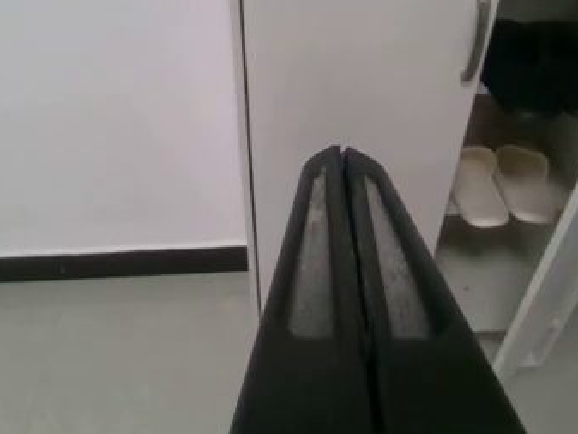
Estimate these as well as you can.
Work out how far the black slippers near [547, 64] is from the camera's viewpoint.
[a] 27 inches
[b] 16 inches
a

Compare the depth of the pale slippers near [503, 184] and the spot at [251, 160]. Which is farther?
[a] the pale slippers near [503, 184]
[b] the spot at [251, 160]
a

What's the depth of the spot at [206, 175] in this frame?
[a] 66 inches
[b] 39 inches
b

